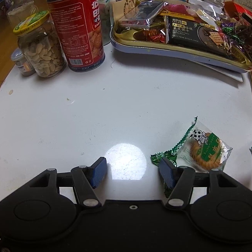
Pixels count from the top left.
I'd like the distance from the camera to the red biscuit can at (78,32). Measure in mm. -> Maybe 169 mm.
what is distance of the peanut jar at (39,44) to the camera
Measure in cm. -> 17.3 cm, roughly.
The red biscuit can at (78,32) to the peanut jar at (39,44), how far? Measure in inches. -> About 2.7 in, straight-line.
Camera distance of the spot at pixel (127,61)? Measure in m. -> Estimated at 0.252 m.
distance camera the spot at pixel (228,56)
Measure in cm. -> Its depth is about 18.9 cm.
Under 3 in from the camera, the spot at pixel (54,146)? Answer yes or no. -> no
